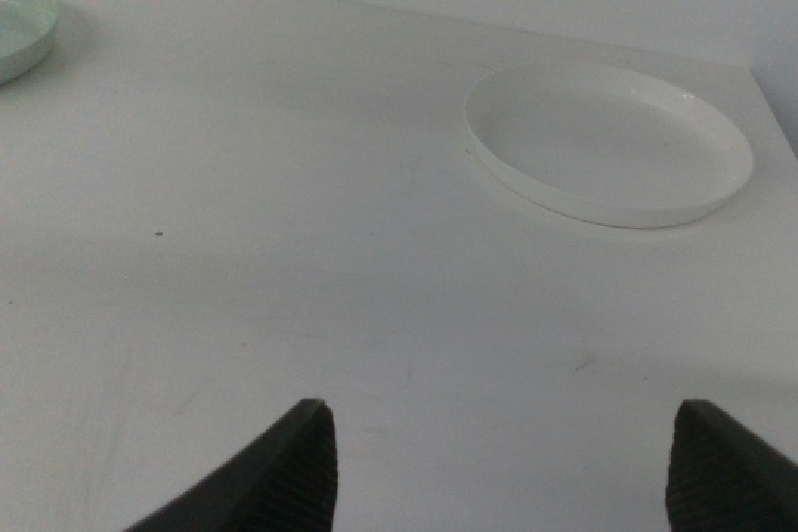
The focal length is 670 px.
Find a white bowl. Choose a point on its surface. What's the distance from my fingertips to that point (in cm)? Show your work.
Where the fingertips would meet: at (504, 449), depth ≈ 11.9 cm
White bowl: at (606, 141), depth ≈ 44.5 cm
Forward = object depth − fingertip depth = 44.5 − 11.9 = 32.6 cm
Right of the fingertips ≈ 8.8 cm
Down from the fingertips ≈ -11.8 cm
Straight-line distance = √(forward² + right² + down²) = √(32.6² + 8.8² + (-11.8)²) = 35.8 cm
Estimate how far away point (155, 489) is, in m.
0.222
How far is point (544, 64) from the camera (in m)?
0.491
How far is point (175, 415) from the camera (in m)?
0.245
